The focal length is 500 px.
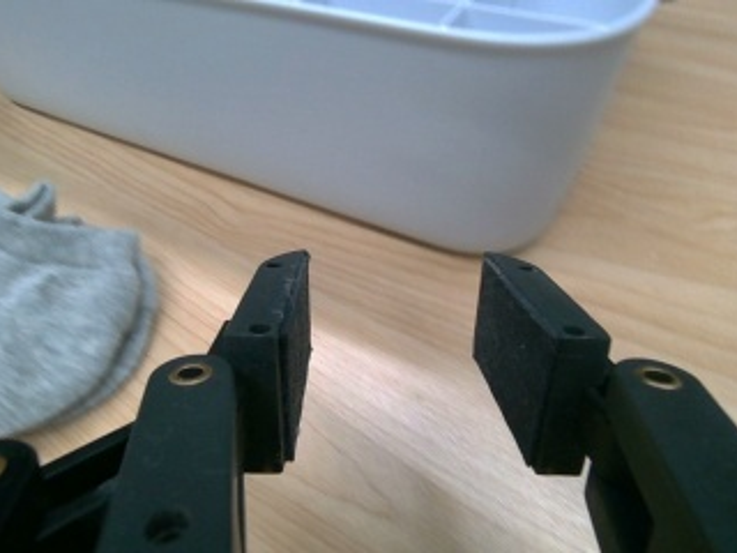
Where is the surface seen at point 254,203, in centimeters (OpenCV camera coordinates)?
(-4.6, -2.9, 20.0)

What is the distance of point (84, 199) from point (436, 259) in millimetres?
147

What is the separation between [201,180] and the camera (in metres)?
0.211

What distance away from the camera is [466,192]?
0.153 m

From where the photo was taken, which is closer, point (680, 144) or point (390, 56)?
point (390, 56)

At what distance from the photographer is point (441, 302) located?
0.166 meters

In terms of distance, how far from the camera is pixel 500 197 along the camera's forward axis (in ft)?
0.498

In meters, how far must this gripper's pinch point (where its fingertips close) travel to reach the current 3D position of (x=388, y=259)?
0.068

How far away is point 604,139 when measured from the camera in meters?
0.226

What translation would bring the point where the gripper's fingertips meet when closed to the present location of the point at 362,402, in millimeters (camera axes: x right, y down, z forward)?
(-7, 29, 31)

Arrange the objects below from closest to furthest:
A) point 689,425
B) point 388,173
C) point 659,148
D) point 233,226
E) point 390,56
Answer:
1. point 689,425
2. point 390,56
3. point 388,173
4. point 233,226
5. point 659,148

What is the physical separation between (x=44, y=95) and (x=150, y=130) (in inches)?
2.74

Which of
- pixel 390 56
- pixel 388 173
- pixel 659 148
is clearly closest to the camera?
pixel 390 56

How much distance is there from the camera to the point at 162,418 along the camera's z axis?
0.196 ft

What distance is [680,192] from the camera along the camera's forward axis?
0.202 m

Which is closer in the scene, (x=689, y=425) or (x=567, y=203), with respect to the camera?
(x=689, y=425)

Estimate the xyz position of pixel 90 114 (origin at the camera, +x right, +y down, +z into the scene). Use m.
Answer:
(-0.127, -0.074, 0.224)

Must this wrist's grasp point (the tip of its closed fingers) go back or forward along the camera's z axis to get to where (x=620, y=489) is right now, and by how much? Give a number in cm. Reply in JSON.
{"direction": "back", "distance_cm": 4.6}

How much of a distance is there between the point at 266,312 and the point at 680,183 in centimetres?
19.6

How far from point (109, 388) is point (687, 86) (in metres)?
0.292

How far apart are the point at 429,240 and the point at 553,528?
0.095 meters

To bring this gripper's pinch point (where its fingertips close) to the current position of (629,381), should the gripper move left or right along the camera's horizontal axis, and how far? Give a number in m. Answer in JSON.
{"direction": "right", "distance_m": 0.030}

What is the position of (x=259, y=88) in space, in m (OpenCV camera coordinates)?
(-0.035, -0.061, 0.160)

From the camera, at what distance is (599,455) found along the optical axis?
0.071m

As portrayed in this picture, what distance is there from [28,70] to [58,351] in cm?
15.6

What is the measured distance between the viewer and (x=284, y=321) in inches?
3.04

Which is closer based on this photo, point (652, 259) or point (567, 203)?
point (652, 259)
